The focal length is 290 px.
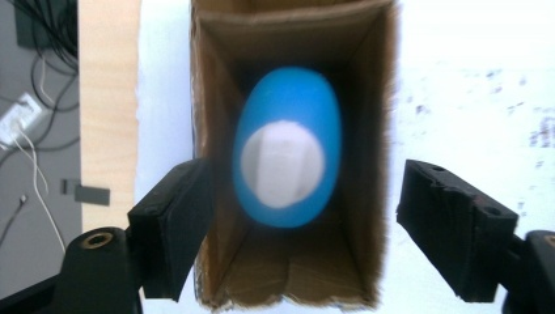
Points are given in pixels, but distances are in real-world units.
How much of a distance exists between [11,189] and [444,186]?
4.714 feet

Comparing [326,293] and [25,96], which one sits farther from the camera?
[25,96]

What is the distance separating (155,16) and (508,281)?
0.364m

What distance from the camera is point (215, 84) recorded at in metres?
0.165

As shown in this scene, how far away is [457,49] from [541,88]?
9.1cm

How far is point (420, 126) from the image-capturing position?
29.3 cm

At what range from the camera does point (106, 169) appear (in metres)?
0.344

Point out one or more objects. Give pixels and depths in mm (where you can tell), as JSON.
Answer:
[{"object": "cardboard box", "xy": [216, 39], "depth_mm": 162}, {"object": "blue bottle", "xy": [288, 147]}]

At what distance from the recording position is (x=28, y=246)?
3.497ft

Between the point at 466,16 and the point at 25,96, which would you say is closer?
the point at 466,16

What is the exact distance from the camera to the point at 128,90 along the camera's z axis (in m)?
0.334

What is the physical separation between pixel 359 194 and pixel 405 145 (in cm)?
14.7

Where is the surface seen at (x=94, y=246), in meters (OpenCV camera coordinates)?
(-0.040, 0.020, 0.062)

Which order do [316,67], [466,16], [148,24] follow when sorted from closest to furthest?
[316,67]
[466,16]
[148,24]

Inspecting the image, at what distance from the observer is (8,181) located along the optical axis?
41.59 inches

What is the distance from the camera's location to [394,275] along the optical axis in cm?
30.6

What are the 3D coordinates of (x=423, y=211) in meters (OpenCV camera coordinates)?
(0.046, 0.017, 0.089)

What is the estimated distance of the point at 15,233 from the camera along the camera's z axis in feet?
3.499
